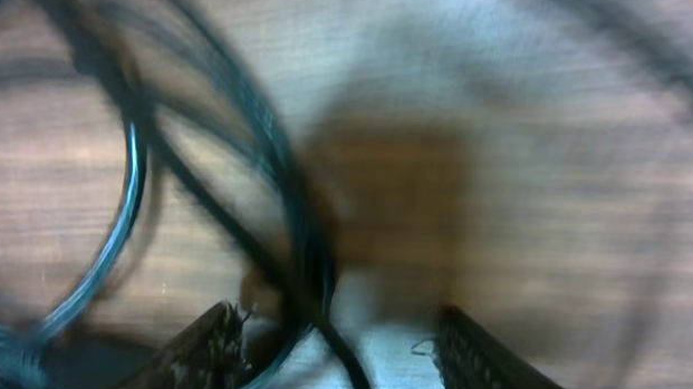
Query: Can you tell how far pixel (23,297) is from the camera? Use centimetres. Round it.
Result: 12 cm
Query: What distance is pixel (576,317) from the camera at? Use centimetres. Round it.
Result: 9 cm
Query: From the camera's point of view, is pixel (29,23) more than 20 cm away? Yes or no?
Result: No
